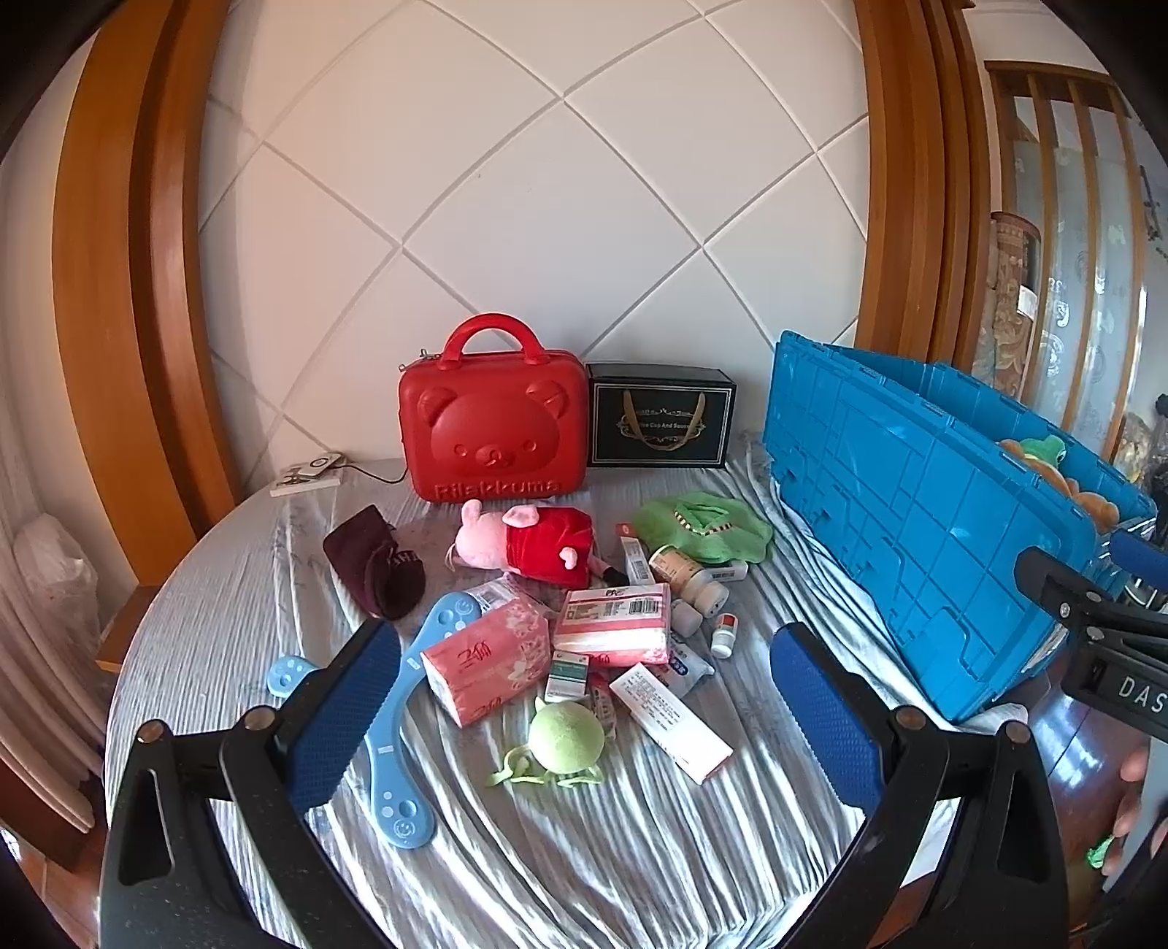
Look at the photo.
Input: A time-of-flight sensor at the camera times light round trips. Which gives the shorter round trip: the green ball toy or the pink pig plush?
Output: the green ball toy
Input: Would a depth camera at this viewpoint give the pink pig plush a lesser depth reading than the green ball toy?
Output: no
